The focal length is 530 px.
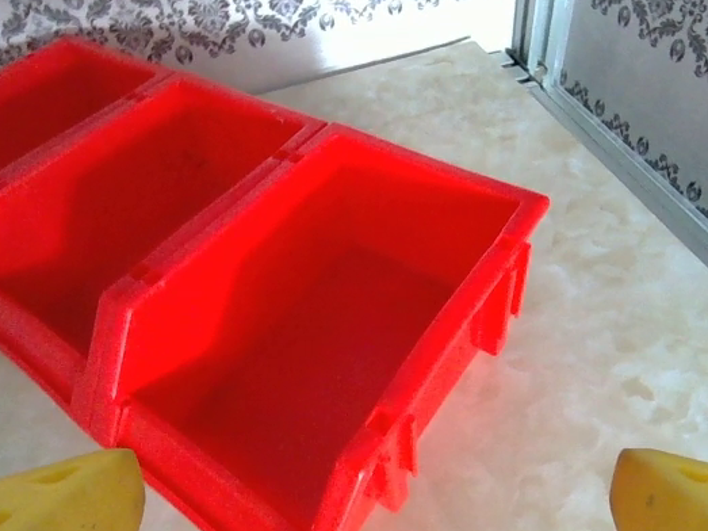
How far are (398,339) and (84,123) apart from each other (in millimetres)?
212

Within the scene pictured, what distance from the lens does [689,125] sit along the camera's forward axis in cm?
35.8

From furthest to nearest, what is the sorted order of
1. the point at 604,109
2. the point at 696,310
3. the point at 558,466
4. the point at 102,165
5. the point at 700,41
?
the point at 604,109 > the point at 700,41 > the point at 102,165 > the point at 696,310 > the point at 558,466

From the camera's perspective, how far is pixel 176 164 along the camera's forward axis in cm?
34.6

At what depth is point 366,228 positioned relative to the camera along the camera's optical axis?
30.2 centimetres

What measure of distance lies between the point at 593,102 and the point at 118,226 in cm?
39.3

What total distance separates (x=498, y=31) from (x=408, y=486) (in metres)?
0.42

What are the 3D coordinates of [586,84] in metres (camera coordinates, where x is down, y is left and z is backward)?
(-0.159, -0.204, -0.460)

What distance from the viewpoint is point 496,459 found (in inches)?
9.06

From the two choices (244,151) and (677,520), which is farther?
(244,151)

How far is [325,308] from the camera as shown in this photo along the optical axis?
294mm

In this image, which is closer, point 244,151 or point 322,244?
point 322,244

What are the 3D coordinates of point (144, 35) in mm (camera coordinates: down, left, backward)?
(-177, 161, -417)

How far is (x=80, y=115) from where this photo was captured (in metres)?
0.39

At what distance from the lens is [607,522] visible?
20.7cm

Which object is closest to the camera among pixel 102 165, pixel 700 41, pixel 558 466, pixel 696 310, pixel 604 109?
pixel 558 466

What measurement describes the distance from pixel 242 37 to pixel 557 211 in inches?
11.24

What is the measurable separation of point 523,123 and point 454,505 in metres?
0.28

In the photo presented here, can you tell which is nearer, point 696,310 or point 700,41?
point 696,310

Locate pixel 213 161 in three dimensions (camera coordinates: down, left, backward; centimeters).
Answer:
(-6.8, 9.2, -35.3)

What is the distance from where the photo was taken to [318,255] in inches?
11.73

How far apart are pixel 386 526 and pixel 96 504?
16.4 cm

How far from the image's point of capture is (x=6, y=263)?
28.1 centimetres
